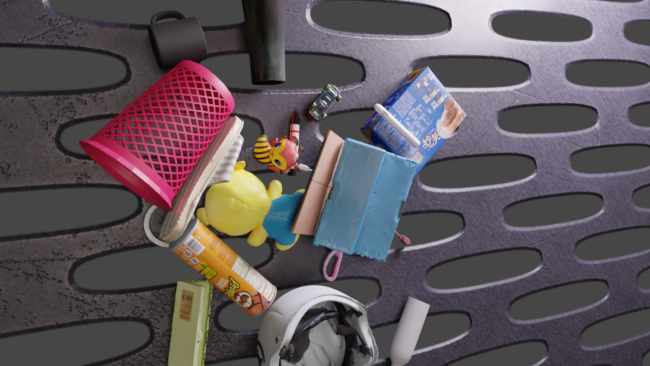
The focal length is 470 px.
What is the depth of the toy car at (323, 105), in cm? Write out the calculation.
Edges: (336, 87), (311, 120)
Physical span: about 9.0 cm
Span in pixels = sqrt((336 - 311)^2 + (120 - 87)^2) = 41 px
Distance from the camera = focal length * physical span / span in pixels = 470 * 9.0 / 41 = 103.2 cm
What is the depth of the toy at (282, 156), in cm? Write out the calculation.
Edges: (253, 149), (303, 149)
Physical span: about 10.1 cm
Span in pixels = 303 - 253 = 50 px
Distance from the camera = focal length * physical span / span in pixels = 470 * 10.1 / 50 = 94.9 cm
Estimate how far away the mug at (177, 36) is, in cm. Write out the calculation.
Edges: (149, 38), (205, 38)
Physical span: about 10.7 cm
Span in pixels = 205 - 149 = 56 px
Distance from the camera = focal length * physical span / span in pixels = 470 * 10.7 / 56 = 89.8 cm
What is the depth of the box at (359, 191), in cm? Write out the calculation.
Edges: (382, 149), (348, 254)
Physical span: about 23.0 cm
Span in pixels = sqrt((382 - 348)^2 + (254 - 149)^2) = 110 px
Distance from the camera = focal length * physical span / span in pixels = 470 * 23.0 / 110 = 98.3 cm
